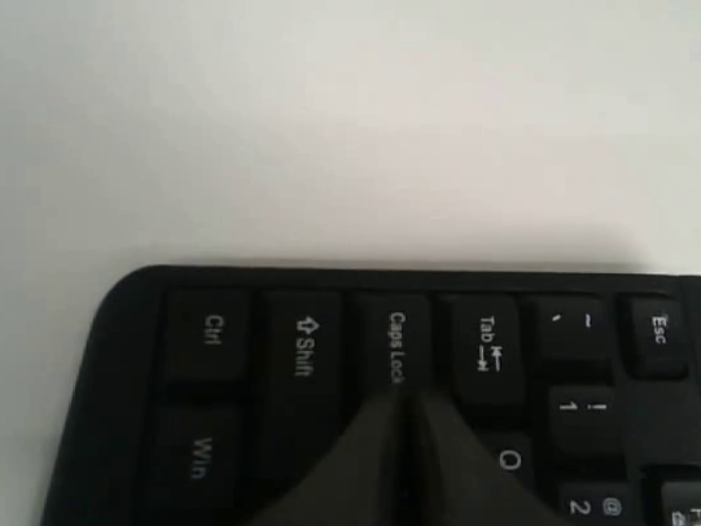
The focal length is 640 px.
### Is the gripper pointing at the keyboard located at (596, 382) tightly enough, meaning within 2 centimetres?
no

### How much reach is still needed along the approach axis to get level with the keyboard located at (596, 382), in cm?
1.6 centimetres

